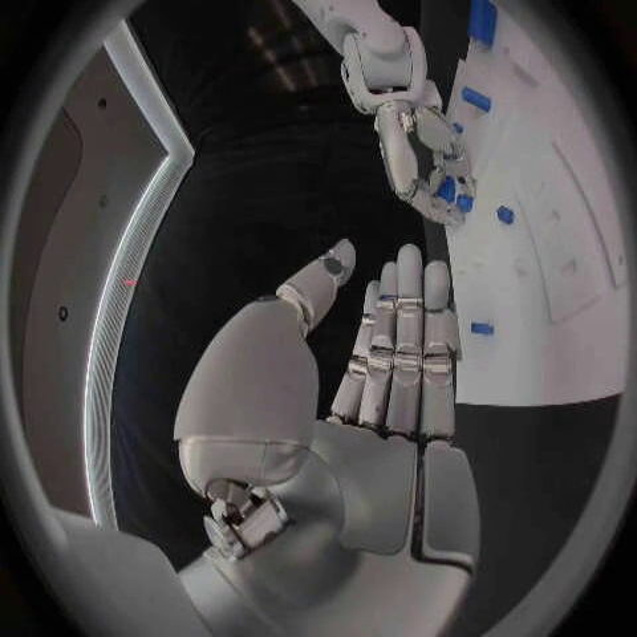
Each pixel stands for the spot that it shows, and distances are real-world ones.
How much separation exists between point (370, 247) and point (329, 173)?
0.431 m

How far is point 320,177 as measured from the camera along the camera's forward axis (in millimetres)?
834

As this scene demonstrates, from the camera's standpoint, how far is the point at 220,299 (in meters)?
0.742

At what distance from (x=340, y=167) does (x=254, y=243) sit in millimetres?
556

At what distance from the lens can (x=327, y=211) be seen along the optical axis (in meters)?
0.783

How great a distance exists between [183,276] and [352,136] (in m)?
1.191

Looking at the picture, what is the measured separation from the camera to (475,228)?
7.28 inches

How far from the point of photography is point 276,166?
2.932ft

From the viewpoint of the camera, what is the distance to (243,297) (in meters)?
0.731

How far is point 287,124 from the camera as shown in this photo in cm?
99.7

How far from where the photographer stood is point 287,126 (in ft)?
3.239

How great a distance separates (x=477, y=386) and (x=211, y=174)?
155.7 cm

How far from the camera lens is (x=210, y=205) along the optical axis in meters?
0.903

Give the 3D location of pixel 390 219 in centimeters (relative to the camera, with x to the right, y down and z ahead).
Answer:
(30.5, -35.5, 72.3)

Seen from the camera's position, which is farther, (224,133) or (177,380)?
(224,133)

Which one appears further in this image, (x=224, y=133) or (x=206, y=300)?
(x=224, y=133)

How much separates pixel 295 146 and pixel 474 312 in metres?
1.177

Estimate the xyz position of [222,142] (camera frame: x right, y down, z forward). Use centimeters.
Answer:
(-80.5, -114.2, 105.4)

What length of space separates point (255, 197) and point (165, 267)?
25.84 inches

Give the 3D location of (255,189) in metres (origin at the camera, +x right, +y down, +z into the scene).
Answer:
(-0.373, -0.585, 0.873)

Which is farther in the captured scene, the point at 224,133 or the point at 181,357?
the point at 224,133
